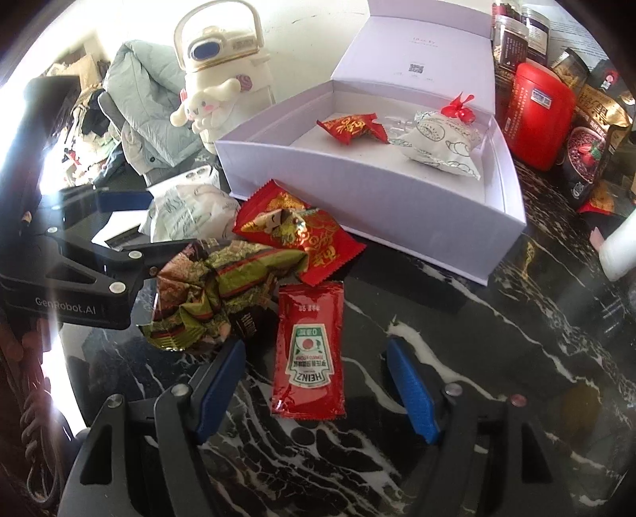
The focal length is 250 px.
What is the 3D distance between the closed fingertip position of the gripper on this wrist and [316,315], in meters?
0.015

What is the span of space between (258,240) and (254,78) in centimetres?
17.6

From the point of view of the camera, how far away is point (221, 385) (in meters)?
0.084

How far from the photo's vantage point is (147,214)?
14.5cm

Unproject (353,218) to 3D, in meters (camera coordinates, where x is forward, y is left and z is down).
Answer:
(0.160, -0.026, -0.038)

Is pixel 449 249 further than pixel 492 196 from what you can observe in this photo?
No

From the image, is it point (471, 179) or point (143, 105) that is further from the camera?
point (143, 105)

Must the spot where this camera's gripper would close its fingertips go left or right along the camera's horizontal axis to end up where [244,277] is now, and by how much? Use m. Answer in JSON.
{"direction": "left", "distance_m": 0.034}

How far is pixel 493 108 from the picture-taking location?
0.186m

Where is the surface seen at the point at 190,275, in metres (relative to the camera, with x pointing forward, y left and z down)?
(0.097, 0.055, 0.000)

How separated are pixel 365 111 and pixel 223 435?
1.247ft

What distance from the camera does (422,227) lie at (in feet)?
0.447

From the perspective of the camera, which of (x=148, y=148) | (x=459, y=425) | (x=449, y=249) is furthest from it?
(x=148, y=148)

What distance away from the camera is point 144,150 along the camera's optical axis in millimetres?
543

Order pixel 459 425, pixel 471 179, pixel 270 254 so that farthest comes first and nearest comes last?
1. pixel 471 179
2. pixel 270 254
3. pixel 459 425

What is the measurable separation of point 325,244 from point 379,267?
0.039 m

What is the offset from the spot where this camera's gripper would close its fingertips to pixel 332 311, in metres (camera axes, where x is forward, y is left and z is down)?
(0.004, -0.008, -0.017)

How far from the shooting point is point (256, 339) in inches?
5.34

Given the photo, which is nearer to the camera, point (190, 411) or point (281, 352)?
point (190, 411)

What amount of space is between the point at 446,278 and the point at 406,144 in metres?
0.129

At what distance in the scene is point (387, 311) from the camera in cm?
13.9

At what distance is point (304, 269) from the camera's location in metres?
0.134

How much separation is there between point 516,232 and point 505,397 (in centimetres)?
9.6

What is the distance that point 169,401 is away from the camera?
64 mm

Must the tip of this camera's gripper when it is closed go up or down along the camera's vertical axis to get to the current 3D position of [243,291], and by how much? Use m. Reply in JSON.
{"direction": "up", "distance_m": 0.029}

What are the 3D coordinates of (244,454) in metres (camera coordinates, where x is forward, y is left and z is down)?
(0.100, 0.038, 0.094)

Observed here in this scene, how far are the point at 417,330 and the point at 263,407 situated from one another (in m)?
0.096
